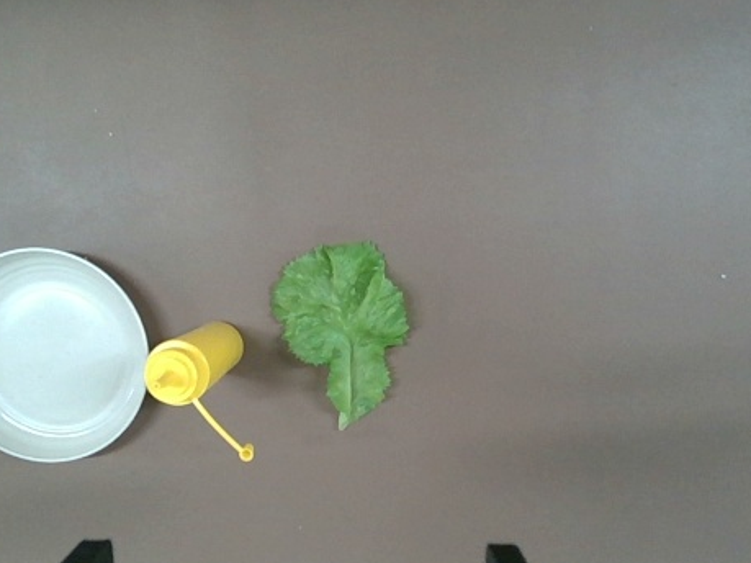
object width the green lettuce leaf at (337, 308) - 10.6 centimetres
